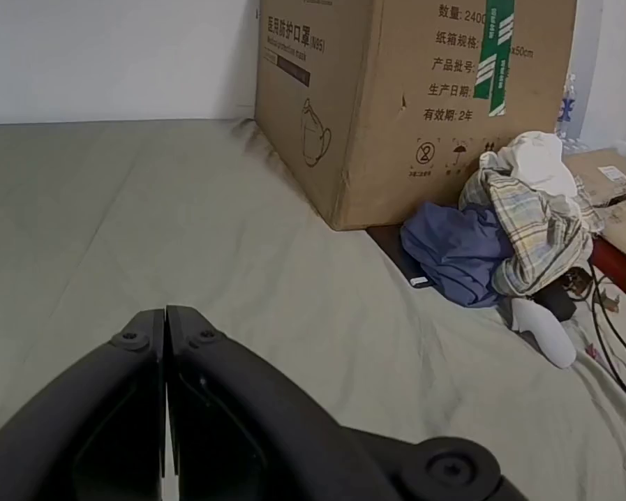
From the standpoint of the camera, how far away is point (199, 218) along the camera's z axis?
0.651 m

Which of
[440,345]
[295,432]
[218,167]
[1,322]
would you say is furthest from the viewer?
[218,167]

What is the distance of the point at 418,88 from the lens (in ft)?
1.944

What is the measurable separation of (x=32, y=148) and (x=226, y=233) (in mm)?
562

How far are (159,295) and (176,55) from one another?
2.541 feet

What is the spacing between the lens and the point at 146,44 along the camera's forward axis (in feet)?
2.946

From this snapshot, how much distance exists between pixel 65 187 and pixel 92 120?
42.3 centimetres

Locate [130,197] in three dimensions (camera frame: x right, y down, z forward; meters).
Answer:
(-0.325, -0.088, 0.657)

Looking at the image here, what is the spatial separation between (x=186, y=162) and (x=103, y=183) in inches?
7.70

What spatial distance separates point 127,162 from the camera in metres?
0.765

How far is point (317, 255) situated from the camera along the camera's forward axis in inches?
24.71

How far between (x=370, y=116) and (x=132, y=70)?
2.393ft

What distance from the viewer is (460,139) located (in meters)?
0.684

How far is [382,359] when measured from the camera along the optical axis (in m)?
0.481

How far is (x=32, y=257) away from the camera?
47.4 cm

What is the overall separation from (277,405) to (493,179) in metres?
0.643

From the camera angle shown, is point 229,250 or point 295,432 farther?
point 229,250

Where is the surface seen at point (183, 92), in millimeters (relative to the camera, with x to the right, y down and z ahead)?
(-360, -448, 1023)

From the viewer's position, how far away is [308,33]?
0.700 metres

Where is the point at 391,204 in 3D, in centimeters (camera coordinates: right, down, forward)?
(14.2, -7.6, 71.2)

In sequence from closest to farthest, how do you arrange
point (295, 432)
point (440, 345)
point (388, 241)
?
point (295, 432) < point (440, 345) < point (388, 241)

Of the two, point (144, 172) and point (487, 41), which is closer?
point (487, 41)
